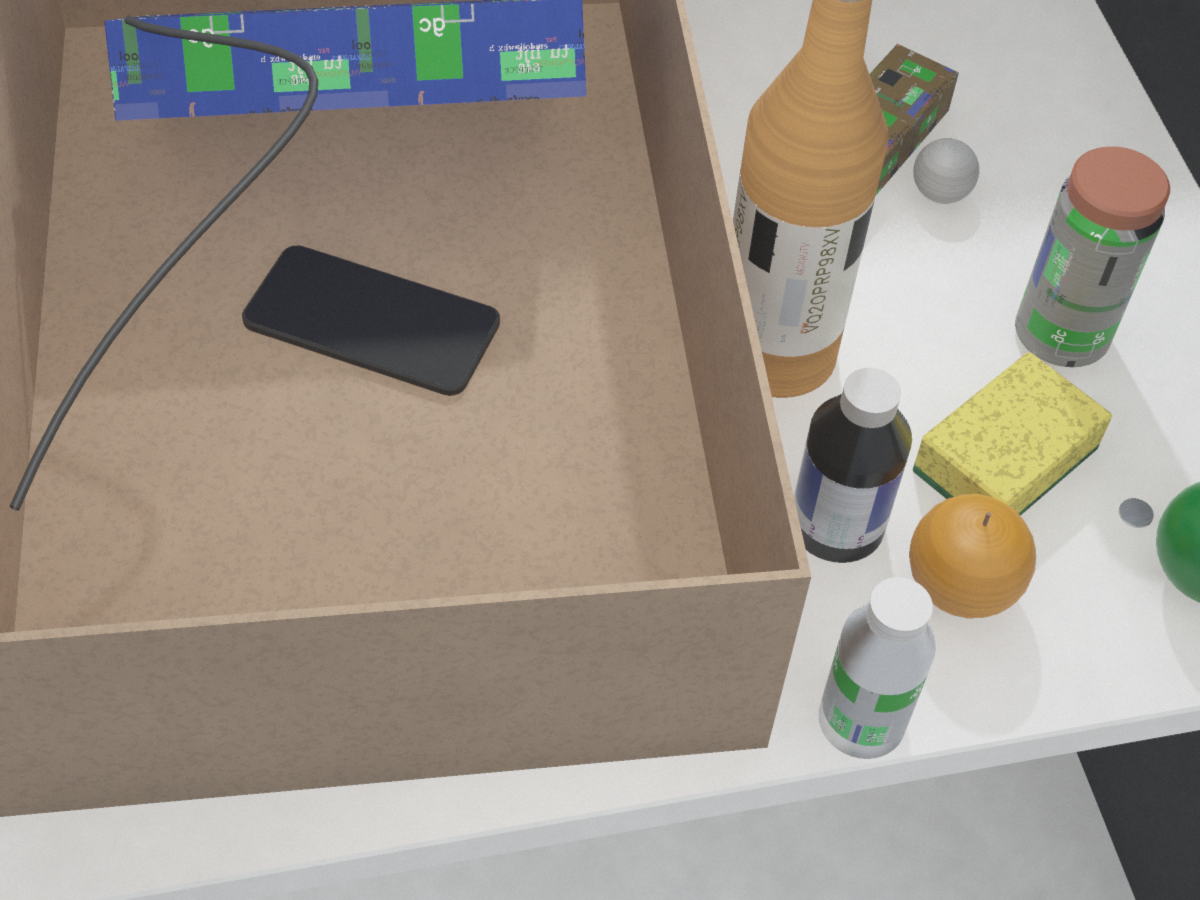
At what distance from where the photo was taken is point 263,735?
0.86 m

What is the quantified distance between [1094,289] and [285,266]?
49.1cm

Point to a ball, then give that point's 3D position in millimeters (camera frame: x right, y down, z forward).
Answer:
[946,170], at (224, -181, 1151)

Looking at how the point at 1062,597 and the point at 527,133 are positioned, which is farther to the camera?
the point at 527,133

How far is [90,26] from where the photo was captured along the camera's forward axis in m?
1.25

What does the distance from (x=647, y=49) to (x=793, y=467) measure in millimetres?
305

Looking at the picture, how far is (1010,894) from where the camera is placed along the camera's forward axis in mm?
1632

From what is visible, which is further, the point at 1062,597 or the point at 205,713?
the point at 1062,597

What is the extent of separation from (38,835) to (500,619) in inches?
11.08

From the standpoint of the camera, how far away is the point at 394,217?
115.2 centimetres

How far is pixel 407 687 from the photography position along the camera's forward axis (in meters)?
0.84

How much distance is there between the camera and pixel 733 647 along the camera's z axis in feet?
2.79

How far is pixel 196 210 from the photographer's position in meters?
1.15

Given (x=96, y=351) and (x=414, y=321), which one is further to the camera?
(x=414, y=321)

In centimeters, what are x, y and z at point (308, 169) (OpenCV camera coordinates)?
(-19.2, -18.5, 117.4)

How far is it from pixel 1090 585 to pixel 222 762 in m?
0.49

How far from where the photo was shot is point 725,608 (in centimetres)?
81.9

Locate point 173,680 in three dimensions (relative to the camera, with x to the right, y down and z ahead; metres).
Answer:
(-0.194, 0.105, 0.812)
